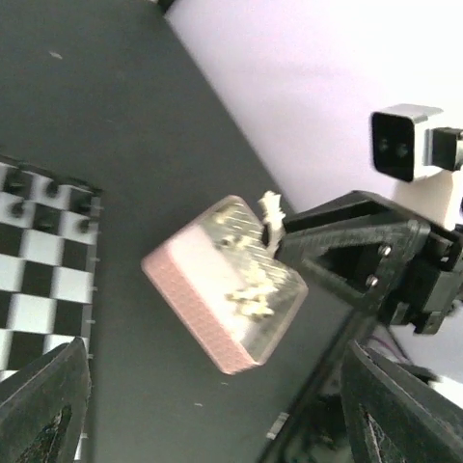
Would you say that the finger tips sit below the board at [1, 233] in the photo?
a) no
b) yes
b)
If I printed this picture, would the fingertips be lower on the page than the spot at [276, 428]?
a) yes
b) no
b)
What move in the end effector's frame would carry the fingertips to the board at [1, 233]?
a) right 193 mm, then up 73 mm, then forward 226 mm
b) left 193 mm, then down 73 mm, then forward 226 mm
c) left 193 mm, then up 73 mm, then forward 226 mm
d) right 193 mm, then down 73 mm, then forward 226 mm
b)
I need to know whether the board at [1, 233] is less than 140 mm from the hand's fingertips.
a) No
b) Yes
a)
